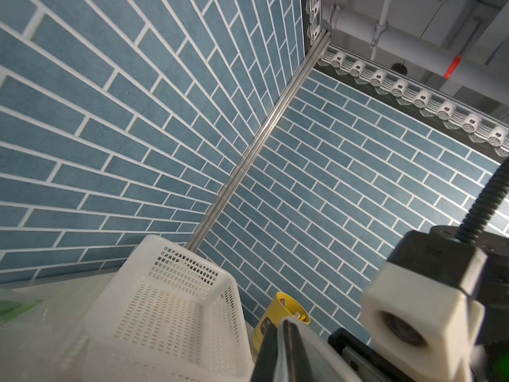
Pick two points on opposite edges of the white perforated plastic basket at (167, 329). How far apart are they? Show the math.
Physical span: about 29.4 cm
Opposite edges: (90, 308), (241, 308)
Apparent span = 241 - 90 = 151 px
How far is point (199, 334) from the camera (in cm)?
50.8
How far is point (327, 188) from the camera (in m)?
0.74
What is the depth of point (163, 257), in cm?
56.4
